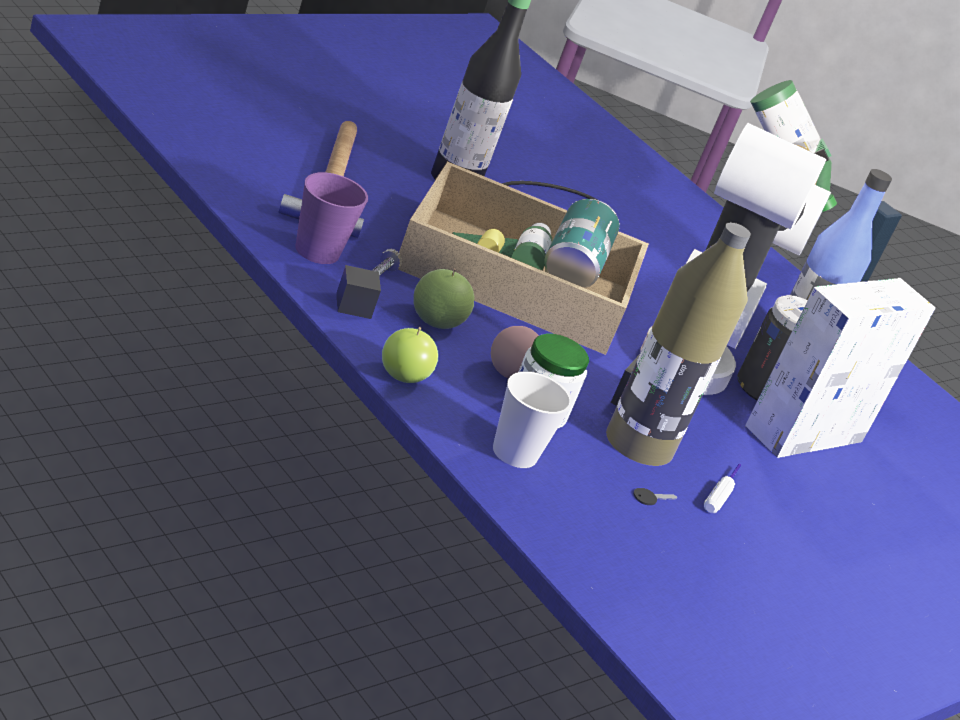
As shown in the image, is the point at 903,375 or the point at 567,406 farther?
the point at 903,375

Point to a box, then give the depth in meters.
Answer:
(838, 365), 2.163 meters

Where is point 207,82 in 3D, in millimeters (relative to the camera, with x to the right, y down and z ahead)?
(-398, -405, 2573)

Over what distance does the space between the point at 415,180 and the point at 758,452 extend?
0.658 meters

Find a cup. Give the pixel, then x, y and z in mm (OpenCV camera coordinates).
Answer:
(328, 216), at (-190, -180, 2206)

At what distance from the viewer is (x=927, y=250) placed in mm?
4581

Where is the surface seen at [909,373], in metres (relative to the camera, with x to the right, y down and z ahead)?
(0.616, 0.019, 2.525)

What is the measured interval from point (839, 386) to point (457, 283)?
19.43 inches

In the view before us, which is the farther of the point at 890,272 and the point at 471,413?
the point at 890,272

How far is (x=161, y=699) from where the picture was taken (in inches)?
96.94

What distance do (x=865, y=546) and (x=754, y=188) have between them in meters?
0.451

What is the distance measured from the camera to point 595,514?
6.555 ft

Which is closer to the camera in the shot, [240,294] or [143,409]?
[143,409]

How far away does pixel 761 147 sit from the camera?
2084 mm

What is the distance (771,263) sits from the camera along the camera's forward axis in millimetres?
2676

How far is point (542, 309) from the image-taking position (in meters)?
2.285

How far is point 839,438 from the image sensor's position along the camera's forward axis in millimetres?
2280

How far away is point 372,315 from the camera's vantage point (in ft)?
7.160

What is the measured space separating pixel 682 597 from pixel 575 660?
917mm
